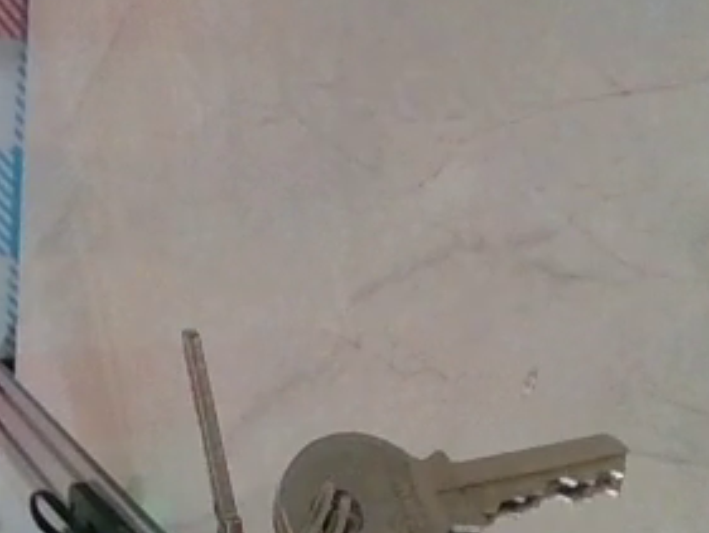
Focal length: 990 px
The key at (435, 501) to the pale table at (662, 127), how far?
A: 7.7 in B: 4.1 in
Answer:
A
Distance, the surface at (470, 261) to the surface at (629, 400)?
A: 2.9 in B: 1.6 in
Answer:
A
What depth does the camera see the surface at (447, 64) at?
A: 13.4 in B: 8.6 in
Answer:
A
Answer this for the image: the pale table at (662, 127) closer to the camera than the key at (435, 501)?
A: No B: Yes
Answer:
A
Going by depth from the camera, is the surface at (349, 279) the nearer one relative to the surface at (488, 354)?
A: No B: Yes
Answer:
A
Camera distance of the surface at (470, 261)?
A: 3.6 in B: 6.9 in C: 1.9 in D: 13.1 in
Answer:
D
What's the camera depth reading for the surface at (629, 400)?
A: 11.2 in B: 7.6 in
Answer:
A
